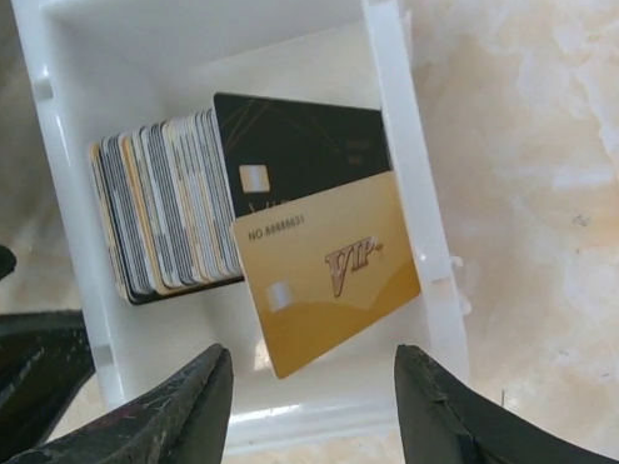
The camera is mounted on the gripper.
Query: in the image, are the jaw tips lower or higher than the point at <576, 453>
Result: higher
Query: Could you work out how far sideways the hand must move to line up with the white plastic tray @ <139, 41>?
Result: 6.9 centimeters to the left
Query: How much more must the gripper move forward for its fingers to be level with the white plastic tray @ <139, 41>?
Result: about 12.5 centimeters
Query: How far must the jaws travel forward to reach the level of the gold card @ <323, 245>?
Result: about 5.2 centimeters
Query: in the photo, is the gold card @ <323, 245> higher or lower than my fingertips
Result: higher
